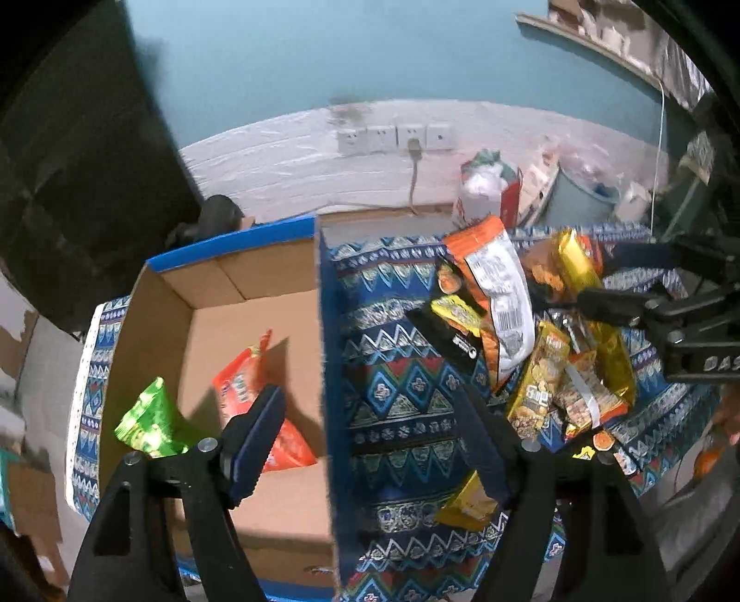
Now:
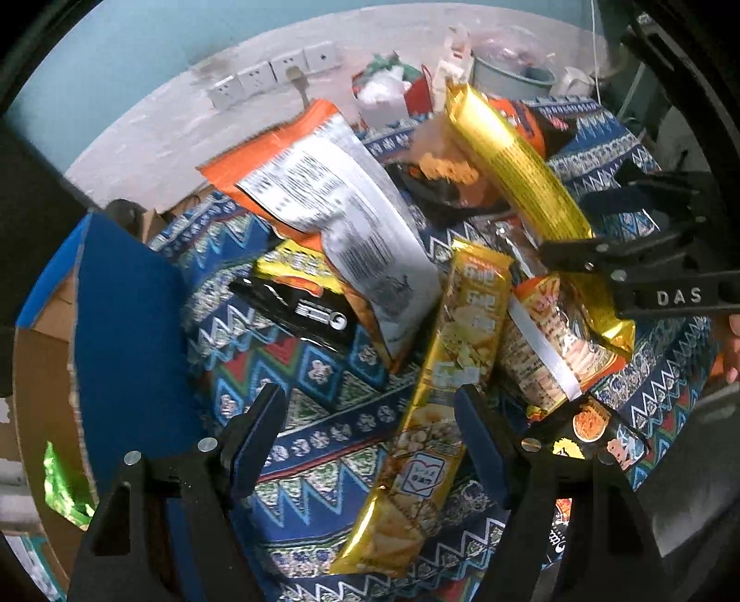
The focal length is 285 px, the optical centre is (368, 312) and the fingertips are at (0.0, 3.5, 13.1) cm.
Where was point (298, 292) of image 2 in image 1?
[453, 329]
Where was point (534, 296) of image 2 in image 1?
[581, 360]
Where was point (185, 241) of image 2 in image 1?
[351, 267]
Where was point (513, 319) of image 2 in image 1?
[567, 372]
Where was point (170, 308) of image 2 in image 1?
[334, 313]
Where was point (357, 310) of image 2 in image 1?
[486, 348]
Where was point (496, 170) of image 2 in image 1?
[575, 286]
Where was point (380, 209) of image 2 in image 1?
[522, 294]
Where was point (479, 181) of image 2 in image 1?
[562, 289]
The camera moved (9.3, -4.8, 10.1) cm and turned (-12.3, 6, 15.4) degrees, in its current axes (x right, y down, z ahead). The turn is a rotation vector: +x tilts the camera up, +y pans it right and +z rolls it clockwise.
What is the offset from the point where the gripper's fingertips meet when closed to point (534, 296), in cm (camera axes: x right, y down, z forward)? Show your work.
Same point in image 1: (581, 360)
Lens distortion: large, but it mostly cancels out here
Corrected for the turn = (581, 360) rotated by (12.3, -6, -15.4) degrees = (536, 247)
Shift in y = 247 − 296 = -49 px
Pixels from centre = 247 − 312 = -65 px
Depth = (focal length × move down − pixels from centre × move ahead) / shift = (285 × (-4.8) − (-65) × 10.1) / (-49) = (-1368 − (-656.5)) / (-49) = -711.5 / (-49) = 14.5 cm
Right of the camera ≈ 9.7 cm
Down from the camera ≈ -0.9 cm
Offset = (right, down, depth) − fingertips = (9.7, -0.9, 14.5) − (0.0, 3.5, 13.1) = (9.7, -4.4, 1.4) cm
Between the fingers? no
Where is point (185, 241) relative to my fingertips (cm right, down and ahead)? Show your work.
Same point in image 1: (351, 267)
Lens distortion: too large to triangulate
Estimated depth ≈ 22.2 cm
Right of the camera ≈ -17.2 cm
Down from the camera ≈ -6.6 cm
Offset = (right, down, depth) − fingertips = (-17.2, -6.6, 22.2) − (0.0, 3.5, 13.1) = (-17.2, -10.1, 9.1) cm
Between the fingers? no
